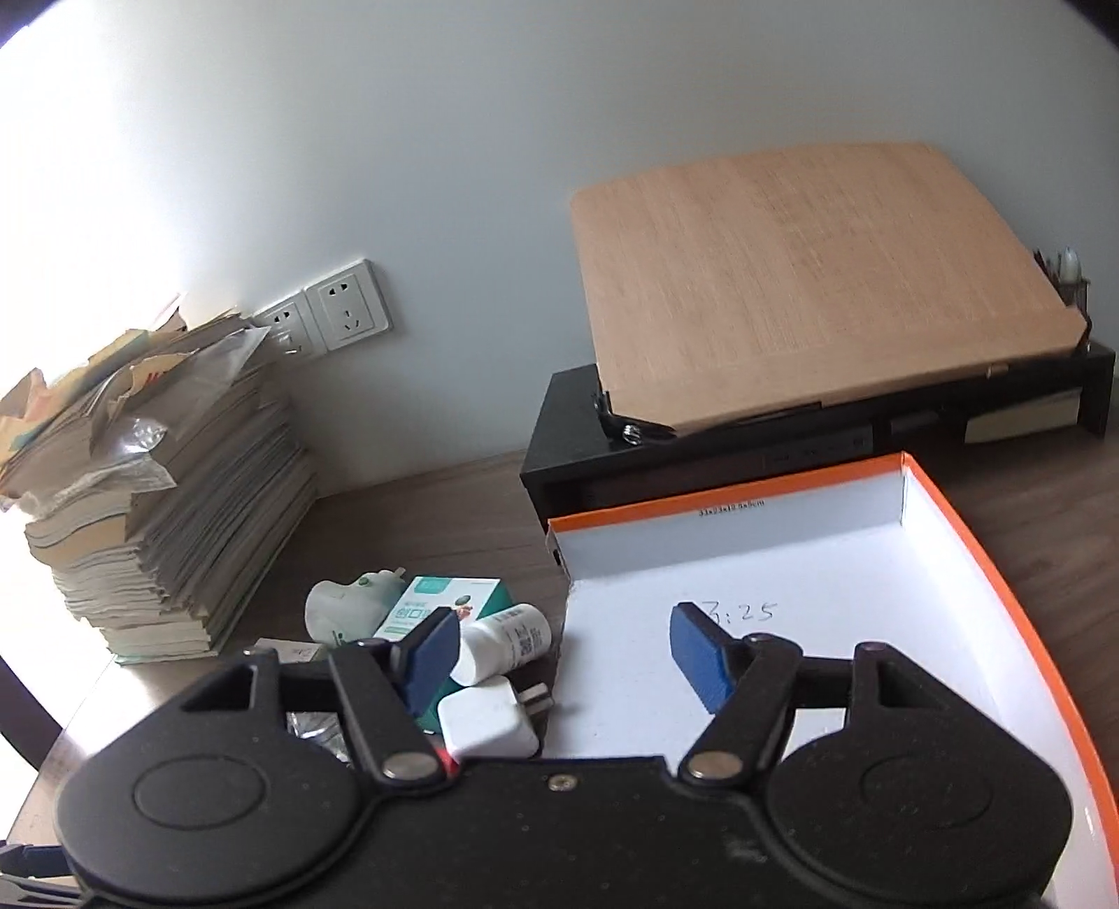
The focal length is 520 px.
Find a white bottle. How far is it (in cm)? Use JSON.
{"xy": [515, 635], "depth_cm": 26.9}
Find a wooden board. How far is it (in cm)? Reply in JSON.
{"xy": [747, 285], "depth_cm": 32.4}
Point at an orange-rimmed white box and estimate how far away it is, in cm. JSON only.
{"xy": [829, 560], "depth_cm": 28.0}
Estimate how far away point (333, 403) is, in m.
0.554
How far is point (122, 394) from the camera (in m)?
0.294
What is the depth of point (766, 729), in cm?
6.3
